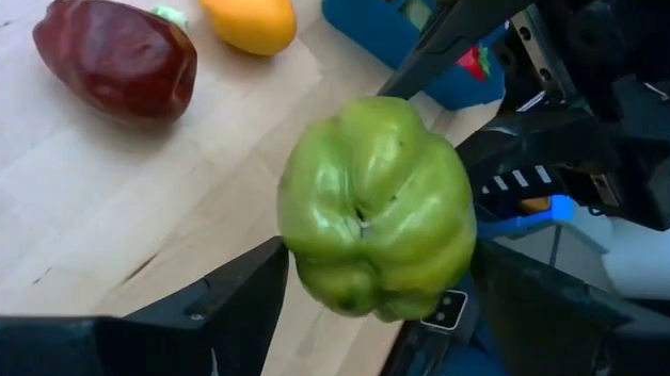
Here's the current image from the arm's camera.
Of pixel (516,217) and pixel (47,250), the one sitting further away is pixel (516,217).
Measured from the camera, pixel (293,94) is 13.4 inches away.
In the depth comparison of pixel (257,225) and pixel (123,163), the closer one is pixel (123,163).
